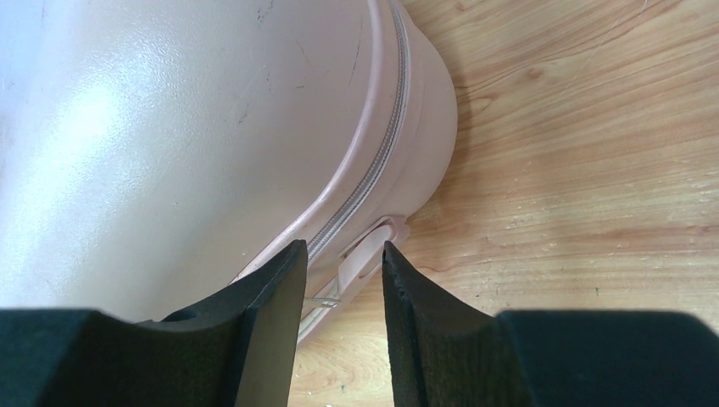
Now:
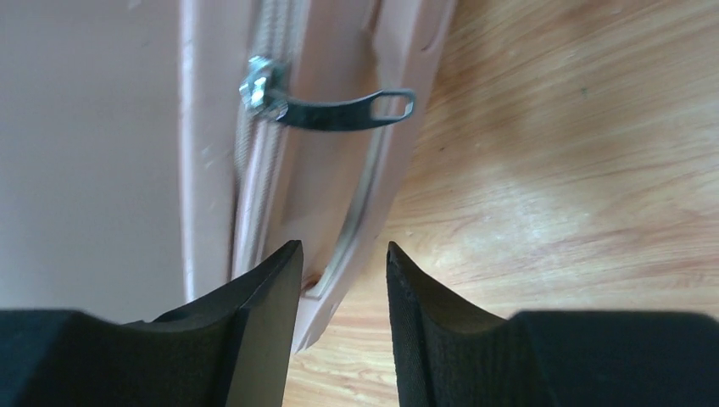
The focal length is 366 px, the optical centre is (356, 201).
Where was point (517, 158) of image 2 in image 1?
hidden
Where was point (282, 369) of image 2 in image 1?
on the gripper
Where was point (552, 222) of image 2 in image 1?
hidden
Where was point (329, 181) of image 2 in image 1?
hidden
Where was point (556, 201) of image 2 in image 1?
hidden
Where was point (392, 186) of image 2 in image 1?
hidden
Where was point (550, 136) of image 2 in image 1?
hidden
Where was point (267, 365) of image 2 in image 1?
on the gripper
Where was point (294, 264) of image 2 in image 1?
on the gripper
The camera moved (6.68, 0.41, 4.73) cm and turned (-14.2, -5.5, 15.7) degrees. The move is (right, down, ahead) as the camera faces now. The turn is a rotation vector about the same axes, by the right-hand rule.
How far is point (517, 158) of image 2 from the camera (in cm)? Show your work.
Same point in image 1: hidden, so can't triangulate
Depth ≈ 17.3 cm
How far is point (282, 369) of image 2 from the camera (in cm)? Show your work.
Same point in image 1: it moves with the camera, so can't triangulate
Depth ≈ 10.9 cm
